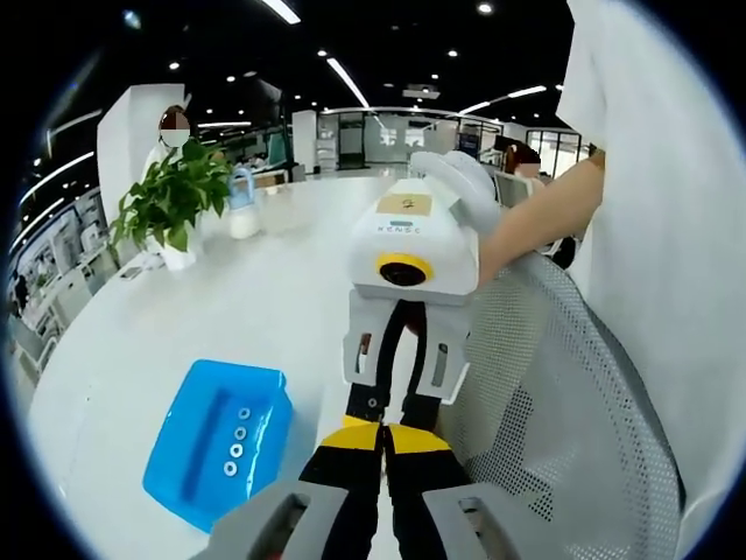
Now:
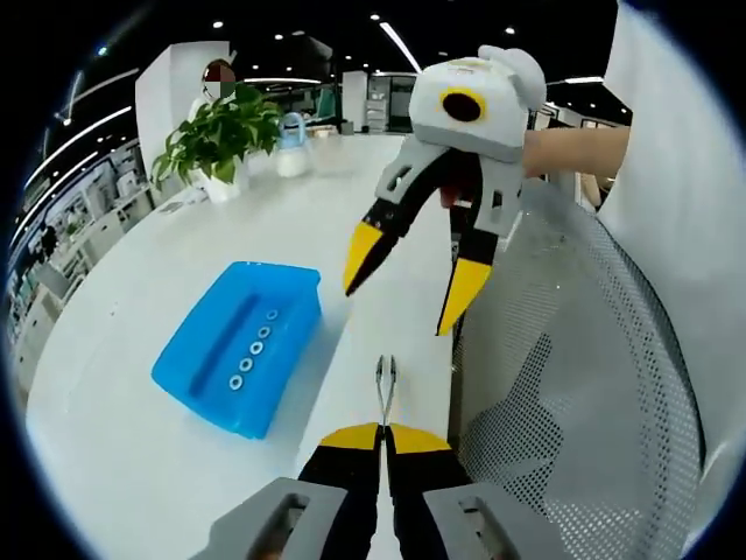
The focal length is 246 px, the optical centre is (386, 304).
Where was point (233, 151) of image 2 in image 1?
[184, 216]
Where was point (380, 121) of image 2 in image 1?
[331, 161]
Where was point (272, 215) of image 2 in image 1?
[228, 286]
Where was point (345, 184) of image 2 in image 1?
[299, 243]
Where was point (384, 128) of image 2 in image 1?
[334, 167]
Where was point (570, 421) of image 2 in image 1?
[558, 478]
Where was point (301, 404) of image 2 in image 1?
hidden
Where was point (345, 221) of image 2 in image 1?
[303, 289]
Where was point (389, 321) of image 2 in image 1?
hidden
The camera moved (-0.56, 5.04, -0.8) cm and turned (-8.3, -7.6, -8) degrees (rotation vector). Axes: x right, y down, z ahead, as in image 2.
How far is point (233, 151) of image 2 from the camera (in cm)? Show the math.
In image 1: (184, 216)
Lens distortion: too large to triangulate
Depth ~ 43.0 cm
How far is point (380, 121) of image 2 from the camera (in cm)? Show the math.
In image 1: (331, 161)
Lens distortion: too large to triangulate
Depth ~ 436.5 cm
